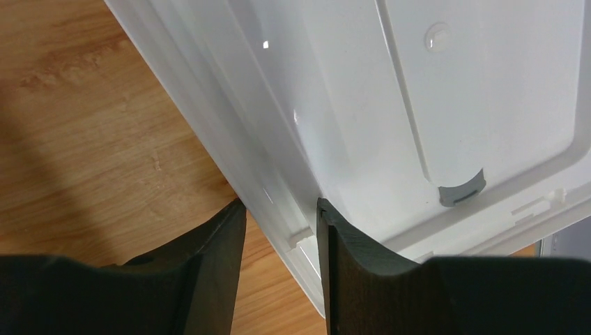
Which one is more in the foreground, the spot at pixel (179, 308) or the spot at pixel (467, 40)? spot at pixel (179, 308)
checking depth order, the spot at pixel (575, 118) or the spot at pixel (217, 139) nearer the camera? spot at pixel (217, 139)
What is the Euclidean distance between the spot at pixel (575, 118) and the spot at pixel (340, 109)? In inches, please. 5.7
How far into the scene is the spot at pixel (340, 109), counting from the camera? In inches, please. 5.5
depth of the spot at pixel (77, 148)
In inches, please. 4.9
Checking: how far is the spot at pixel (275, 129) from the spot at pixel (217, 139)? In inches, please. 1.0
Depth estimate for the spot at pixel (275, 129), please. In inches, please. 5.4
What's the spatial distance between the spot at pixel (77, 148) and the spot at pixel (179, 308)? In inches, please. 4.0
